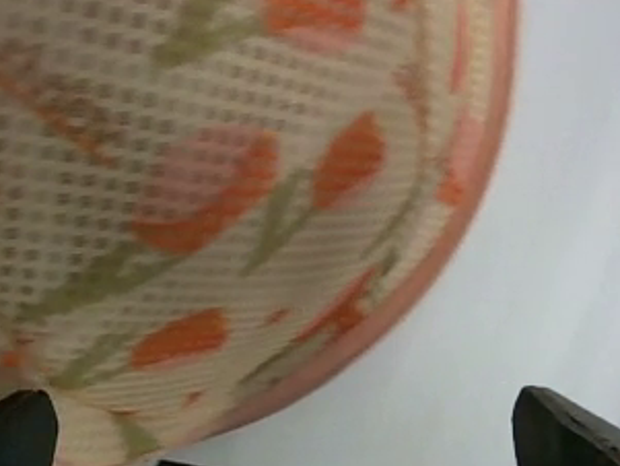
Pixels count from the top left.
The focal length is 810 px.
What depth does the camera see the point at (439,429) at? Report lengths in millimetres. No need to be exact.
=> The point at (439,429) sits about 372 millimeters away.
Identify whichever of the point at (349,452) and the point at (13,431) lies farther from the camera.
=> My answer is the point at (349,452).
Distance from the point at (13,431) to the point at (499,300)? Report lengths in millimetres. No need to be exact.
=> Approximately 289 millimeters.
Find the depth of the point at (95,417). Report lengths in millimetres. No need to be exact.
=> Somewhere near 164 millimeters.
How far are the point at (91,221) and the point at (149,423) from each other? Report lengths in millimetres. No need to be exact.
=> Close to 69 millimeters.
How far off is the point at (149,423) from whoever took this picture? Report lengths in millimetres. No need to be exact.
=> The point at (149,423) sits about 178 millimeters away.
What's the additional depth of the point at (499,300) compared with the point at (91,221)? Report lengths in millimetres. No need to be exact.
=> My estimate is 254 millimeters.
